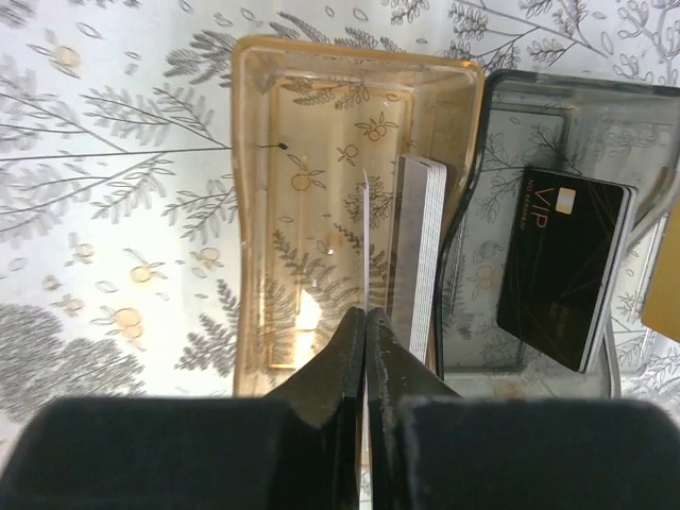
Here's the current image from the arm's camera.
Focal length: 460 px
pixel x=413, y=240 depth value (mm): 178
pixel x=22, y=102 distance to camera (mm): 198
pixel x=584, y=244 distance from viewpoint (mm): 195
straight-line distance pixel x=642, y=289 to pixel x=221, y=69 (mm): 251
